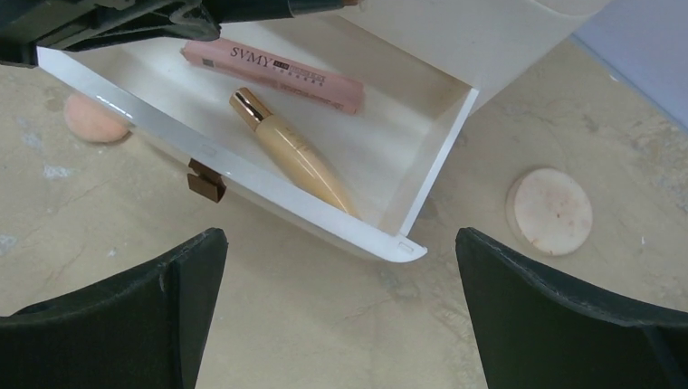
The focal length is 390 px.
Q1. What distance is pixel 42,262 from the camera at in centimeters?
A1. Roughly 32.8 cm from the viewpoint.

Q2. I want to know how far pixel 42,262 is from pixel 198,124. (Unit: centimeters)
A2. Looks like 18.9 cm.

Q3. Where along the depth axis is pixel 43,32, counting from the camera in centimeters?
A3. Roughly 13.5 cm from the viewpoint.

